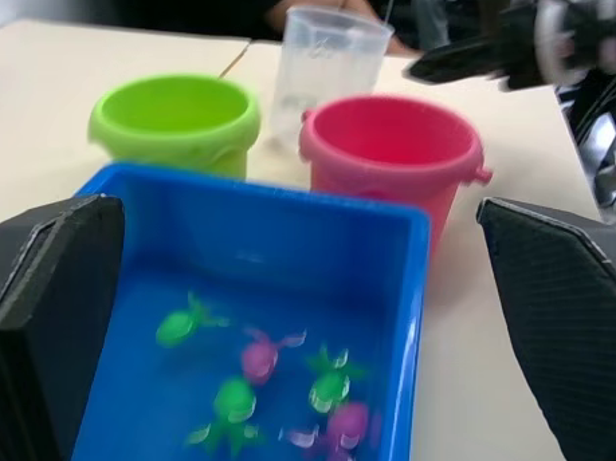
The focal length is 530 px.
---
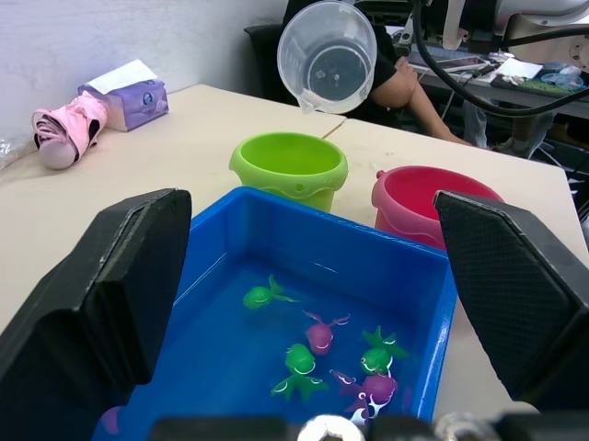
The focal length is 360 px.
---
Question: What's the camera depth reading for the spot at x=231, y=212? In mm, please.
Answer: Roughly 296 mm.

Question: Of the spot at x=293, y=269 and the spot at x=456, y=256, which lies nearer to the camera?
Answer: The spot at x=456, y=256, by the look of it.

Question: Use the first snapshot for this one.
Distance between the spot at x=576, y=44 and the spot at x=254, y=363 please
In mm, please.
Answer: roughly 308 mm

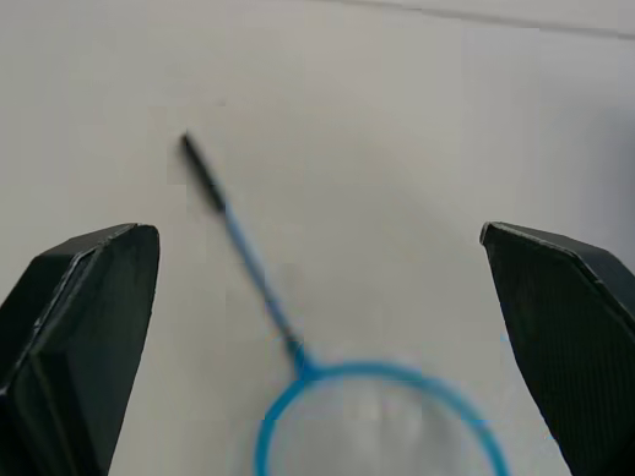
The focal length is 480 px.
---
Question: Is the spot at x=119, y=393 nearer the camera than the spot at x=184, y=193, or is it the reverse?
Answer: The spot at x=119, y=393 is nearer the lens.

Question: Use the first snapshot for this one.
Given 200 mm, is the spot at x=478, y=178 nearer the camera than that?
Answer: no

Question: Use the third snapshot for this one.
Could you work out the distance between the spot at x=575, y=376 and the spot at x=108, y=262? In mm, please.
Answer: Just about 71 mm.

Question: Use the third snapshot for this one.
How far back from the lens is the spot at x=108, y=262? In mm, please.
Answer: Looks like 71 mm.

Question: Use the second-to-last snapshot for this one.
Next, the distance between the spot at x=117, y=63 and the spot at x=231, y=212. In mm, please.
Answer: About 551 mm apart.

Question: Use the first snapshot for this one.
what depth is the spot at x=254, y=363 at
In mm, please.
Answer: Roughly 263 mm from the viewpoint.

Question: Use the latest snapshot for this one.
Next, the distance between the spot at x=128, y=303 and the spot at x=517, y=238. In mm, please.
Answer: approx 71 mm

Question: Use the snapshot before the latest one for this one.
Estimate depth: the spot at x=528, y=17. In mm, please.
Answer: I'd estimate 281 mm.

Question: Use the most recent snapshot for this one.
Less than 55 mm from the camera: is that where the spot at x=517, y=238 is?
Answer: no

